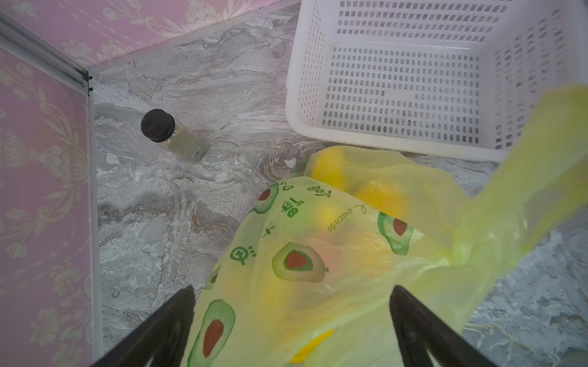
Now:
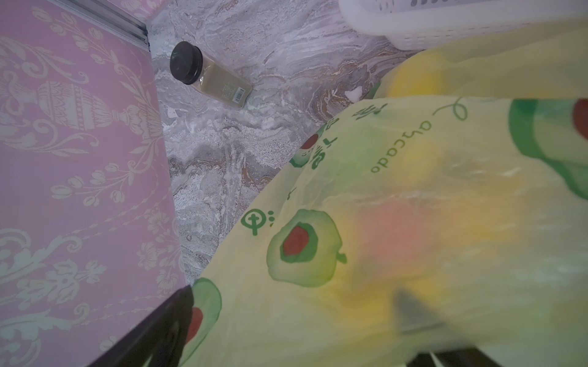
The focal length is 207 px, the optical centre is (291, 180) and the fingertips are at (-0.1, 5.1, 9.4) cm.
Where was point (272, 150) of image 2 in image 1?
[224, 200]
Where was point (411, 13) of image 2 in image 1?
[325, 130]
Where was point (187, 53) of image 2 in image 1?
[164, 120]
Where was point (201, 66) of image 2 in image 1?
[172, 130]
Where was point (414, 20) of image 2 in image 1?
[326, 134]
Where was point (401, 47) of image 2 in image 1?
[320, 140]
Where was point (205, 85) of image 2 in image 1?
[172, 144]
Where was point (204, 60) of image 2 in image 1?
[175, 125]
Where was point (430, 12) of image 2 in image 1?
[333, 132]
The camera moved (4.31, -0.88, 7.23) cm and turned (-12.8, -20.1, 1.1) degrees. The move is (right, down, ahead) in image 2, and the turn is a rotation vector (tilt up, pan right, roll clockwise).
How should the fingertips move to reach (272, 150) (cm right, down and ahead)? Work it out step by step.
In image 1: (224, 200)
Lens distortion: small
Without the rotation = (224, 200) rotated by (12.8, 20.1, -1.1) degrees = (299, 154)
Parallax in x = 299 − 272 = 27 px
Pixels from centre = 299 − 291 = 8 px
Depth = (focal length × move right − pixels from centre × move ahead) ÷ parallax = (207 × 4.31 − 8 × 7.23) ÷ 27 = (892.17 − 57.84) ÷ 27 = 834.33 ÷ 27 = 30.9 cm
Right of the camera ≈ -2.8 cm
Down from the camera ≈ -4.1 cm
From the fingertips = (right, down, depth) − fingertips = (-2.8, -4.1, 30.9) − (-0.1, 5.1, 9.4) = (-2.7, -9.2, 21.5) cm
Between the fingers? no
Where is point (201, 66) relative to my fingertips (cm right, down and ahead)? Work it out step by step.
In image 1: (172, 130)
Lens distortion: small
Without the rotation = (172, 130) rotated by (12.8, 20.1, -1.1) degrees = (249, 89)
Parallax in x = 249 − 201 = 48 px
Pixels from centre = 249 − 291 = -42 px
Depth = (focal length × move right − pixels from centre × move ahead) ÷ parallax = (207 × 4.31 − (-42) × 7.23) ÷ 48 = (892.17 − (-303.66)) ÷ 48 = 1195.83 ÷ 48 = 24.9 cm
Right of the camera ≈ -10.9 cm
Down from the camera ≈ -12.8 cm
From the fingertips = (right, down, depth) − fingertips = (-10.9, -12.8, 24.9) − (-0.1, 5.1, 9.4) = (-10.8, -17.9, 15.5) cm
Between the fingers? no
